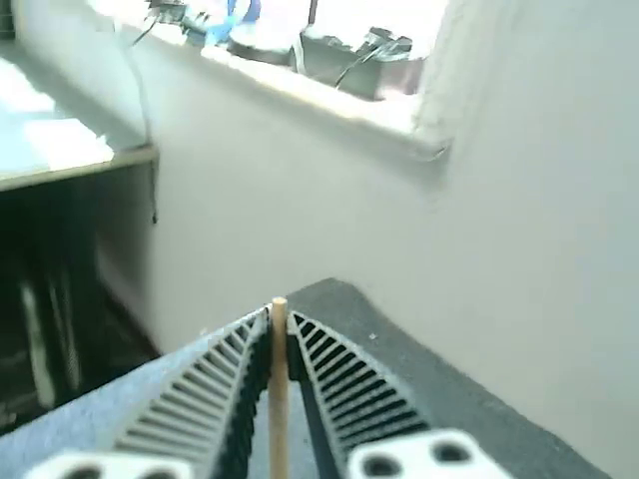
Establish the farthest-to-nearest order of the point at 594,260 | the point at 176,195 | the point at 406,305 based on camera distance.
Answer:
1. the point at 176,195
2. the point at 406,305
3. the point at 594,260

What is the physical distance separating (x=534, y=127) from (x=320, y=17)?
1.349 ft

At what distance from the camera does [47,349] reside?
106.7 centimetres

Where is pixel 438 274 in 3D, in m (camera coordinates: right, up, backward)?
(0.172, -0.046, -0.643)

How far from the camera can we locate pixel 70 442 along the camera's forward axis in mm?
426

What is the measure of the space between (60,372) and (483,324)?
1.02 meters

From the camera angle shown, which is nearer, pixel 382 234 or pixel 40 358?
pixel 382 234

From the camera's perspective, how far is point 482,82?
0.53 metres

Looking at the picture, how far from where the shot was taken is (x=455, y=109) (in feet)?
1.85

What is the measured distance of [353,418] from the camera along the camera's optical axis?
3.42 inches

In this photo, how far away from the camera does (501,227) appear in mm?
567

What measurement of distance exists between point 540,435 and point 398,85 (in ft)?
1.58

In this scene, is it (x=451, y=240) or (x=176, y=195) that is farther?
(x=176, y=195)

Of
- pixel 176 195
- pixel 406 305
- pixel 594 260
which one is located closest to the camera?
pixel 594 260

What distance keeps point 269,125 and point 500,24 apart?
0.40 m

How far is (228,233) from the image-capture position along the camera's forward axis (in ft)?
3.14

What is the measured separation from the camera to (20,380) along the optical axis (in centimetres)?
123.0

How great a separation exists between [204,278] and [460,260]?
0.65 meters

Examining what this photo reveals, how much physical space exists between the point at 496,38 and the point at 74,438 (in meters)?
0.60

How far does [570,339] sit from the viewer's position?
0.54 meters

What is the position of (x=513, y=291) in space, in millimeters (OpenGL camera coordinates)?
(250, -63, -580)

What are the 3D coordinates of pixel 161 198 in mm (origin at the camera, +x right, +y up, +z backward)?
(-393, 112, -1128)
